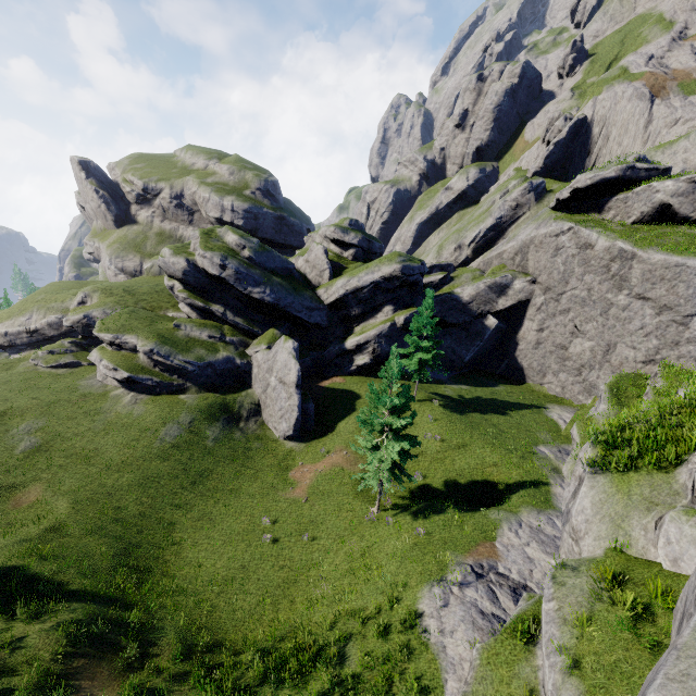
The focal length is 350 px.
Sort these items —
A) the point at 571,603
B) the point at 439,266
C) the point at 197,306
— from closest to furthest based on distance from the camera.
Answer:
the point at 571,603, the point at 197,306, the point at 439,266

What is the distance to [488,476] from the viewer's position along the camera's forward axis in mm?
24719

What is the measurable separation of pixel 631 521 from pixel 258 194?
62229 mm

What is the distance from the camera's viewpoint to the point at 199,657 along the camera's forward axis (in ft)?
46.9

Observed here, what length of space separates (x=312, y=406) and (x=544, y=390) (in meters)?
25.8

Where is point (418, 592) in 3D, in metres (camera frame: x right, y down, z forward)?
(2.95, 10.28, 14.65)

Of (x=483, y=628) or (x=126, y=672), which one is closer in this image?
(x=483, y=628)

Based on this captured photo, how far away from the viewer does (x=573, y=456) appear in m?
24.6

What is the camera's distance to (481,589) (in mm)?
14297

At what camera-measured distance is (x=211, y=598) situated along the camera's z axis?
18.0 metres

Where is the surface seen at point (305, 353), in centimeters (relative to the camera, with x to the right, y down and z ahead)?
(-480, 67, 3888)

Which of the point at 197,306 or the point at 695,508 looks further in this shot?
the point at 197,306

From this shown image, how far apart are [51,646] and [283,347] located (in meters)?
23.2

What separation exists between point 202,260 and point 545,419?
3629 centimetres

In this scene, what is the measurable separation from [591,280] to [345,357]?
1003 inches

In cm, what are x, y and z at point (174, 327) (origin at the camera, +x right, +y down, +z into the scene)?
(-1762, -204, 3534)

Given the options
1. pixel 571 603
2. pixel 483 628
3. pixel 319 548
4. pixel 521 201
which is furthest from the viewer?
pixel 521 201

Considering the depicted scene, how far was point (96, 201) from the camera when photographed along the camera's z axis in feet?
192

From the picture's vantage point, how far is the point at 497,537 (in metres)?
17.6

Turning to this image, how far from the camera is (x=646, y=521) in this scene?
11.5 meters

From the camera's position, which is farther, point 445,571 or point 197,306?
point 197,306

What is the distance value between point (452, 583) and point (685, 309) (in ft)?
92.1

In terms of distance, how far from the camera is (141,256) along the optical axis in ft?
183
